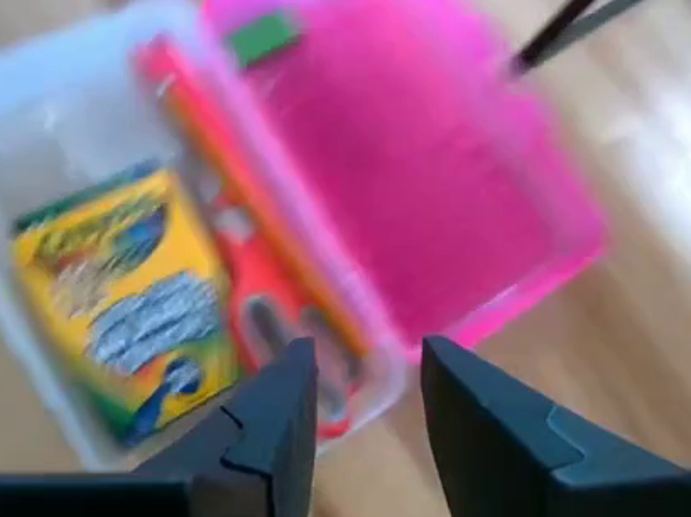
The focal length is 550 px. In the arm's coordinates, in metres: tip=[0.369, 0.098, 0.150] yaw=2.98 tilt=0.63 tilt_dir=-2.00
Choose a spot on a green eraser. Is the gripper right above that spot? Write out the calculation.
Green eraser: pixel (267, 34)
Where the gripper would land: (280, 385)
Error right in the image ≈ -0.014 m
Error up in the image ≈ 0.186 m
Image right, in the arm's axes = (cos(yaw), sin(yaw)) = (cos(2.98), sin(2.98)) = (-0.987, 0.161)
Image up, in the arm's axes = (-sin(yaw), cos(yaw)) = (-0.161, -0.987)
Move = error right · image right + error up · image up = -0.014 · (-0.987, 0.161) + 0.186 · (-0.161, -0.987) = (-0.016, -0.186) m
Goal = tip + move = (0.369, 0.098) + (-0.016, -0.186) = (0.353, -0.088) m
Distance to move = √((-0.016)² + (-0.186)²) = 0.187 m
Lined up (within 0.02 m)? 0.187 ≥ 0.02, so no
